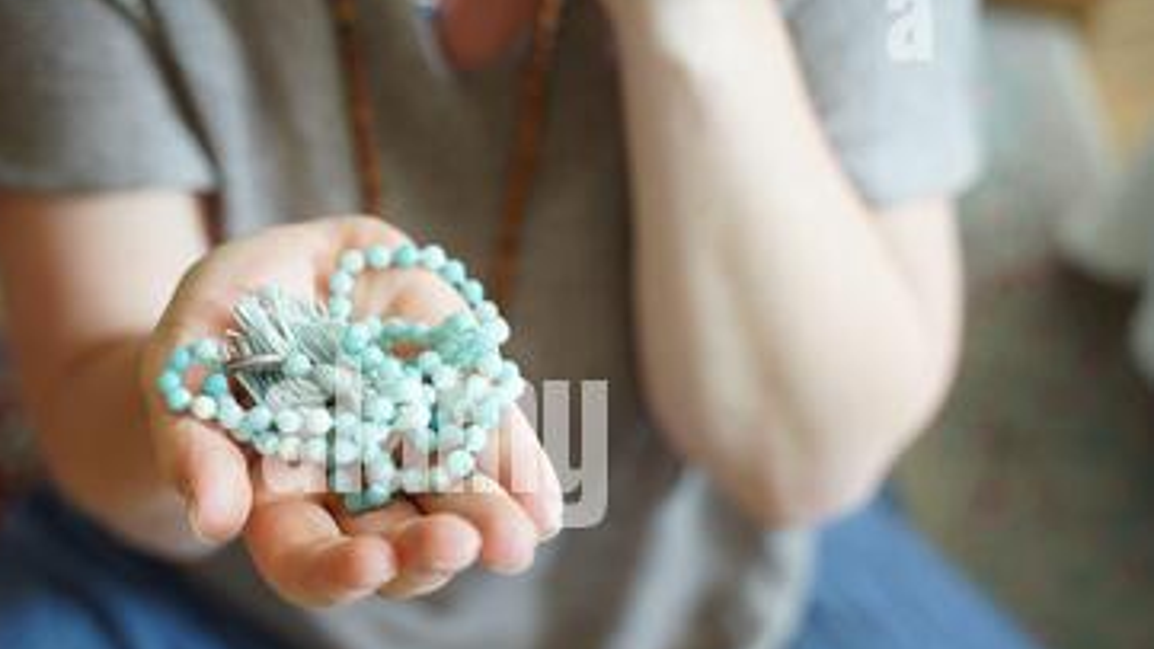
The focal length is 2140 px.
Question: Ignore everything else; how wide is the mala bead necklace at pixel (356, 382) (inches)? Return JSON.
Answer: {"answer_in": 4}

